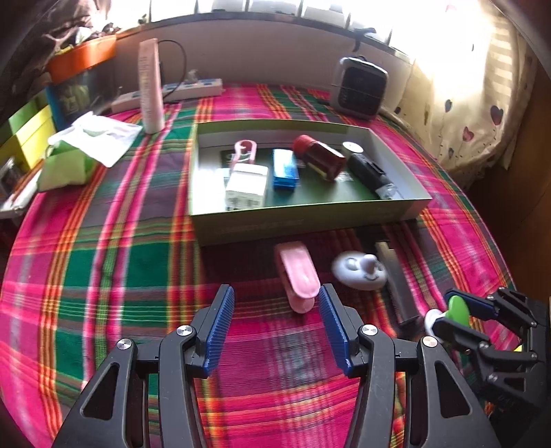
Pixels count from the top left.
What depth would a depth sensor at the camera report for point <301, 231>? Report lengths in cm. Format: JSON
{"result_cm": 17.1}
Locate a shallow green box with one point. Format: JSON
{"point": [303, 215]}
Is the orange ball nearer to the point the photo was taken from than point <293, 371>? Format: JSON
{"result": null}
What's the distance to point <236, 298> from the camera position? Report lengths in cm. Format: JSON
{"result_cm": 13.7}
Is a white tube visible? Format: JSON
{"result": true}
